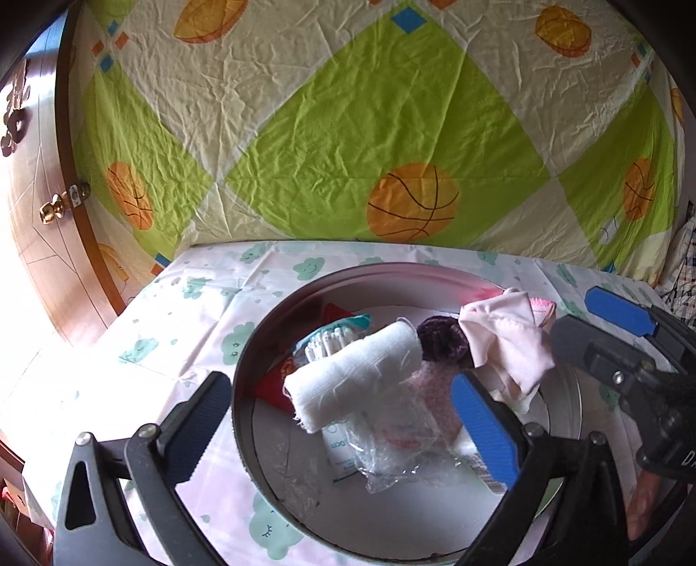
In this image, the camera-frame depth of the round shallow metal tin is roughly 13.0 centimeters.
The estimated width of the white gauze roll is 3.2 centimeters.
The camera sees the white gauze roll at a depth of 12.7 centimeters.
